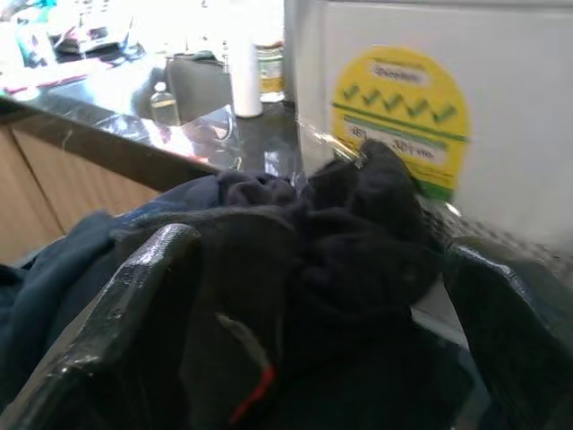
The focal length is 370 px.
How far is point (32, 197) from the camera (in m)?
1.016
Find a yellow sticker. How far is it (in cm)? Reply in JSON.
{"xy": [400, 117], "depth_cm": 20.1}
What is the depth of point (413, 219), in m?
0.197
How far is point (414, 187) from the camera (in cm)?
20.9
